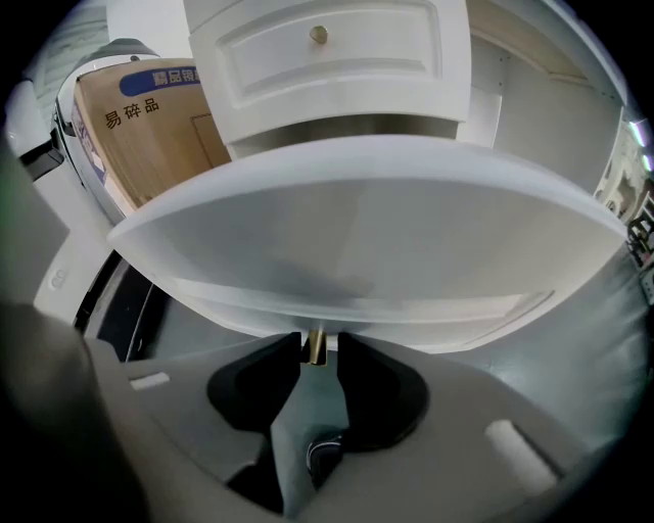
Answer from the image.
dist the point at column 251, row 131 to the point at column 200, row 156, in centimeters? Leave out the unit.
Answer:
33.3
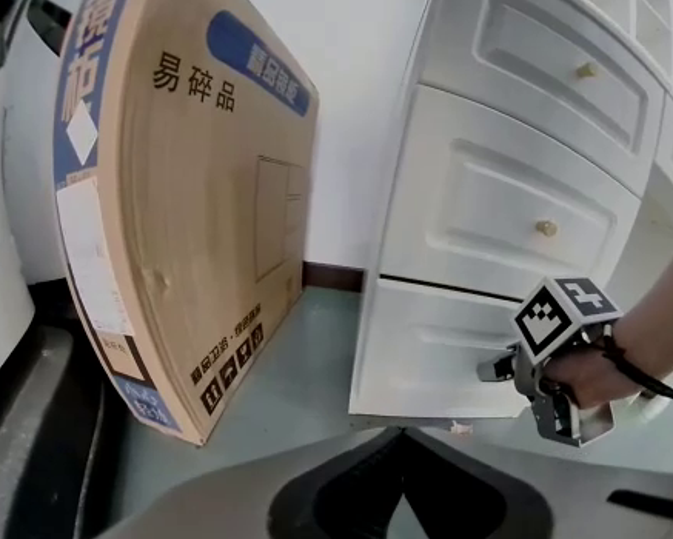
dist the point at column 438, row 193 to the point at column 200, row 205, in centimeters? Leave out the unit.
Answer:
30.2
